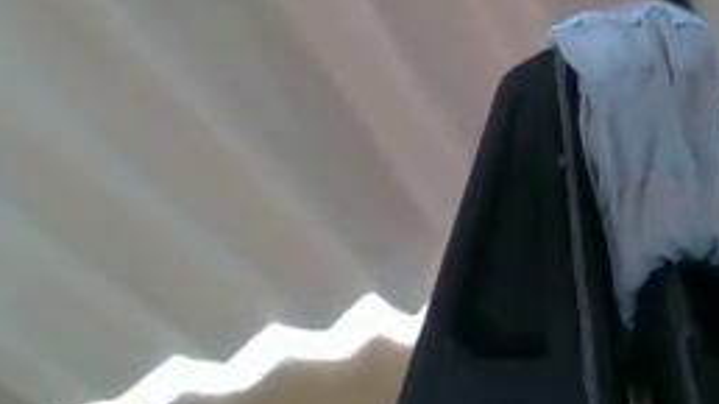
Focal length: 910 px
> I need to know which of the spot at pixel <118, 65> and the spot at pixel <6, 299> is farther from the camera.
the spot at pixel <6, 299>
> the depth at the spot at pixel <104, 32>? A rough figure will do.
102 cm
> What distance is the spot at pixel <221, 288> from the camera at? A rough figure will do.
134 cm
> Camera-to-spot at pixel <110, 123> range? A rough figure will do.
112 cm
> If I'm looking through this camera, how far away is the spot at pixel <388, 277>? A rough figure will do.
132 cm
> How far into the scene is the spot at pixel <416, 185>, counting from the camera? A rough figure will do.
119 cm
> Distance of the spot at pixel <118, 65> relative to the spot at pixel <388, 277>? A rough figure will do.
48 cm
